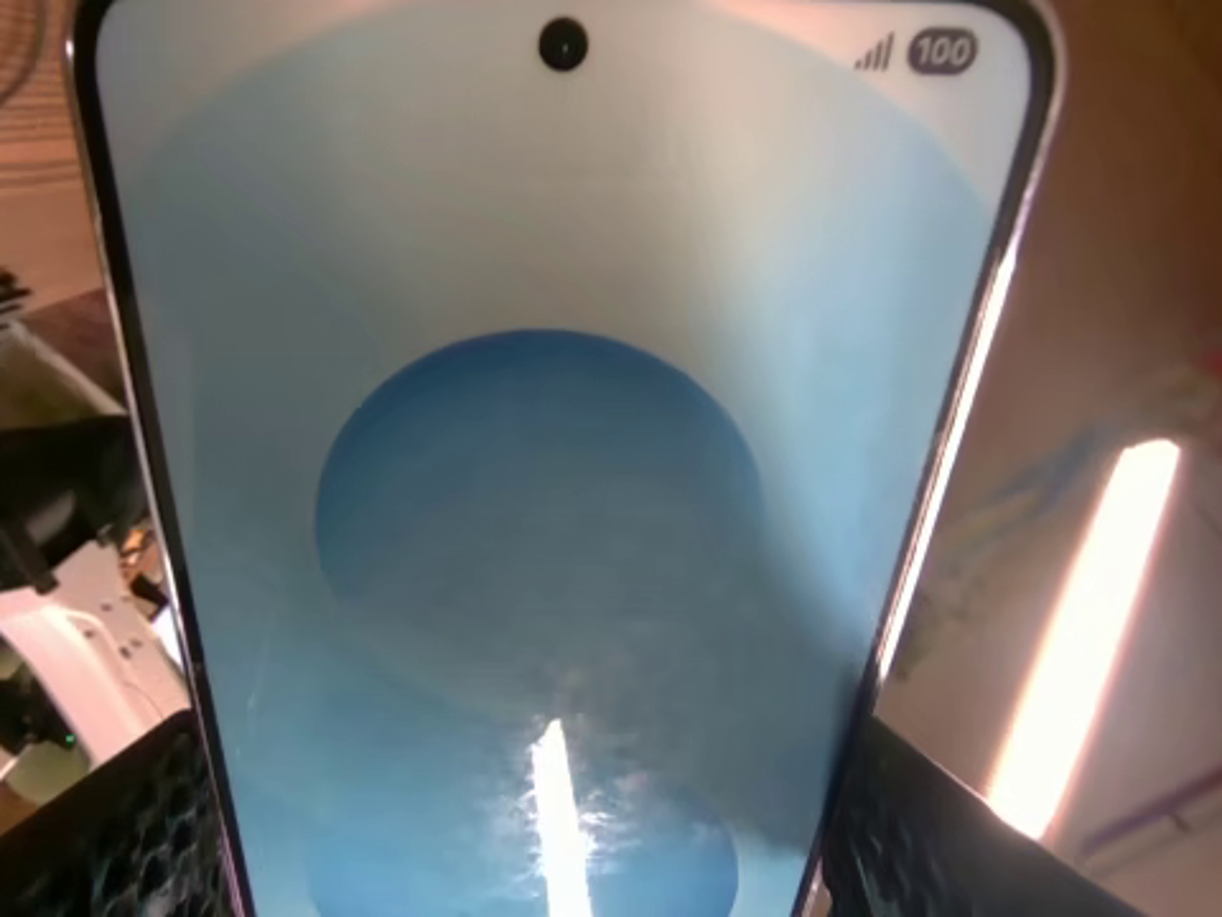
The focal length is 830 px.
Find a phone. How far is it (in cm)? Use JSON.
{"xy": [561, 268], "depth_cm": 6.6}
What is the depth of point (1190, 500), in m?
2.06
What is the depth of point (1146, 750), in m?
2.00
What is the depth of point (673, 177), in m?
0.06
